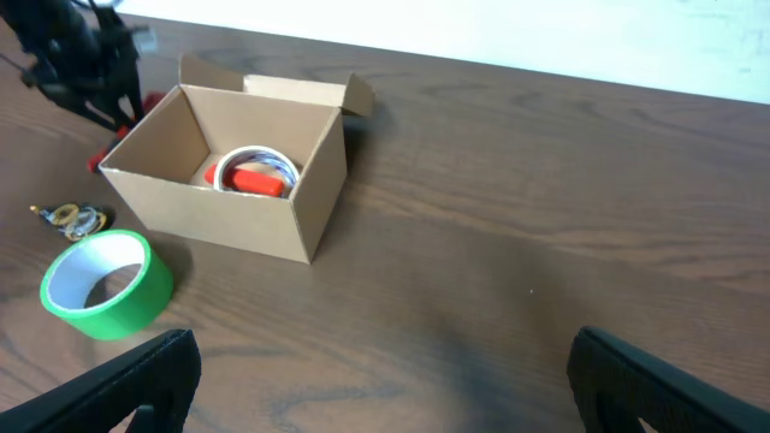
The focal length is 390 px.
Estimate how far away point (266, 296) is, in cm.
37.7
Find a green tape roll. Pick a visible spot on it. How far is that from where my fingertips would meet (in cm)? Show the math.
Where the fingertips would meet: at (380, 358), depth ≈ 9.5 cm
Green tape roll: at (116, 248), depth ≈ 37.6 cm
Forward = object depth - fingertip depth = 37.6 - 9.5 = 28.1 cm
Right of the fingertips ≈ -25.8 cm
Down from the fingertips ≈ -0.2 cm
Total distance = √(forward² + right² + down²) = √(28.1² + (-25.8)² + (-0.2)²) = 38.1 cm
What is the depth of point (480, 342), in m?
0.35
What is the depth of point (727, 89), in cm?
56.9
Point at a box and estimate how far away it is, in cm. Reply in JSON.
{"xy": [229, 110], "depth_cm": 44.2}
